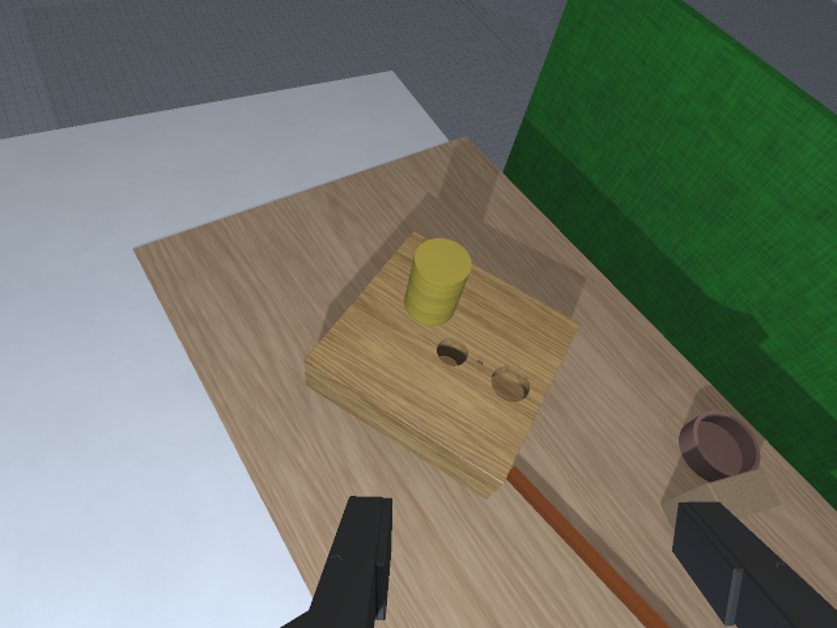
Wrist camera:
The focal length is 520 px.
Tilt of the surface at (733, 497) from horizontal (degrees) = 0
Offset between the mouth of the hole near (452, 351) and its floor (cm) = 3.4
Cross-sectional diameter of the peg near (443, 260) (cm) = 4.8
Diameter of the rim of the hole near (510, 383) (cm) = 3.5
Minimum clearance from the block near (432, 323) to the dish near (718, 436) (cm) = 13.7
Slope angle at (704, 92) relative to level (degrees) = 90
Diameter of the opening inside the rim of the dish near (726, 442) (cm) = 5.7
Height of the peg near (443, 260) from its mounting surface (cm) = 6.4
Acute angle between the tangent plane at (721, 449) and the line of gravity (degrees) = 90
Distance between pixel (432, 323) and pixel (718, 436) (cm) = 30.4
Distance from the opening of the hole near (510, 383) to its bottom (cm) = 1.5
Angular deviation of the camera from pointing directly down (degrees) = 34
